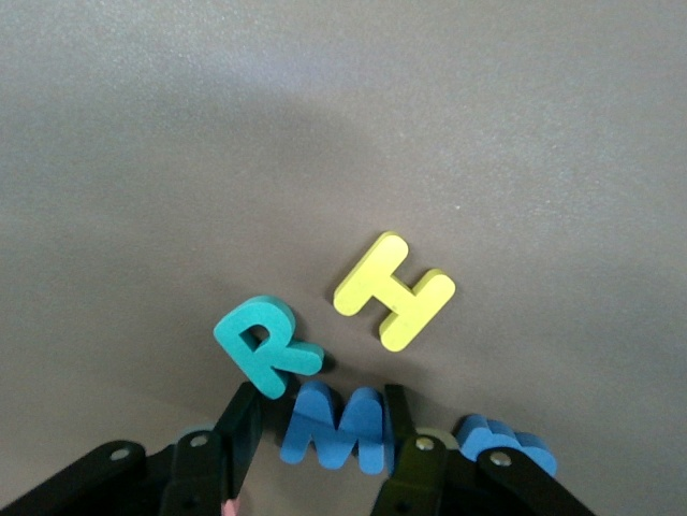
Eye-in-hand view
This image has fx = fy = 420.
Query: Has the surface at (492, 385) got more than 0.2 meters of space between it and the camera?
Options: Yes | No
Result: No
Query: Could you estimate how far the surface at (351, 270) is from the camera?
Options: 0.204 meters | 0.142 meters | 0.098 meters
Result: 0.142 meters
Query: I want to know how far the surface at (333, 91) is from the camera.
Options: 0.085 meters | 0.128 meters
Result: 0.128 meters
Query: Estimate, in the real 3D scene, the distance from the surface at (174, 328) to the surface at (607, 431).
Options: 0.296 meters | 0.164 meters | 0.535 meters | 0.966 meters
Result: 0.164 meters
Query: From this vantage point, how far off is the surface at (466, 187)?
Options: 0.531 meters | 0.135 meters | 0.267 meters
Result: 0.135 meters
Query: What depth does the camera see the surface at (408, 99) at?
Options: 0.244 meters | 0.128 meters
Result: 0.128 meters
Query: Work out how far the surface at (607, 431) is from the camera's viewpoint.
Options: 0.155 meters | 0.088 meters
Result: 0.155 meters
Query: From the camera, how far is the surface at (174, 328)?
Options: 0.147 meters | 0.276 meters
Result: 0.147 meters
